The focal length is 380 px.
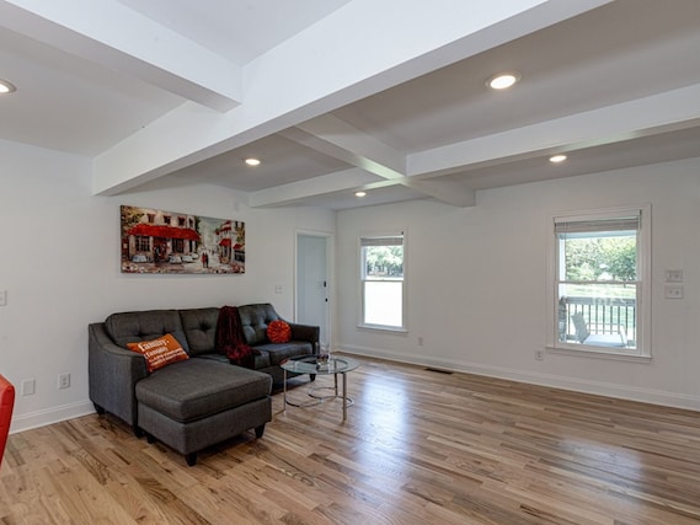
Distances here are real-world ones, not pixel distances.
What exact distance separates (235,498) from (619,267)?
13.7 feet

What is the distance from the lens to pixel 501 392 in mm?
4145

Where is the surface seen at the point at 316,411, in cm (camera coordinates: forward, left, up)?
(351, 31, -137)

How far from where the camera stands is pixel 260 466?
2510 mm

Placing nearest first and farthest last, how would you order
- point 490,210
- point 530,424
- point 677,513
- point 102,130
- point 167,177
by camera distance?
point 677,513 < point 102,130 < point 530,424 < point 167,177 < point 490,210

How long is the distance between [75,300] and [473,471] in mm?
3512

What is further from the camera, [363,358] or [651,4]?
[363,358]

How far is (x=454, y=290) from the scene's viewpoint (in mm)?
5093

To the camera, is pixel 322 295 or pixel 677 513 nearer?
pixel 677 513

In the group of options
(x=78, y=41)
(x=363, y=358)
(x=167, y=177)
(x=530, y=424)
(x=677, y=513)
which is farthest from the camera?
(x=363, y=358)

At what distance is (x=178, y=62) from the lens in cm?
165

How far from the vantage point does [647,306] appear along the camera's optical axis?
391 centimetres

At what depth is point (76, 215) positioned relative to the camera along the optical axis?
3351mm

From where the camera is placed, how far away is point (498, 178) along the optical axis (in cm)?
430

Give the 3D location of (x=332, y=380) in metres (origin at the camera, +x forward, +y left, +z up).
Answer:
(4.55, 0.21, -1.41)

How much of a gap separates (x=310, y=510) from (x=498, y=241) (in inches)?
147

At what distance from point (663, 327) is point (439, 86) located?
11.3ft

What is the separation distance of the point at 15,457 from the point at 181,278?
2.02 meters

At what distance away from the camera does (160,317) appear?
3.68 meters

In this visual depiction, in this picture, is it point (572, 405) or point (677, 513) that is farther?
point (572, 405)

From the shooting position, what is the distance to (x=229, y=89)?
1898mm

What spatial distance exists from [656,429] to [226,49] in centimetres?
417

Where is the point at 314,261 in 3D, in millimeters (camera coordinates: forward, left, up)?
(6332, 603, 19)
